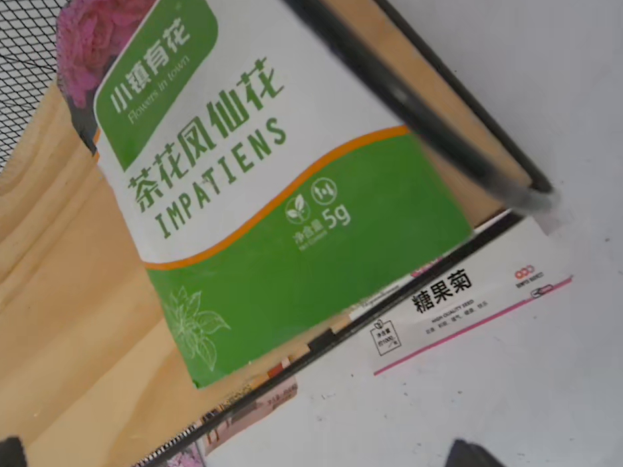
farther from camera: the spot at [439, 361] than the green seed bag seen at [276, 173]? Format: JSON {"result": true}
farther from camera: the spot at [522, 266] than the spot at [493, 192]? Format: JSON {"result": true}
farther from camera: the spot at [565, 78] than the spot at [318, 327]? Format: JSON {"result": true}
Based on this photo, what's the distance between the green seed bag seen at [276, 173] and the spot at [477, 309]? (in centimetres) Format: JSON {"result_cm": 18.6}
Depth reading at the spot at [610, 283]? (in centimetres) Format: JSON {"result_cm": 25.5}
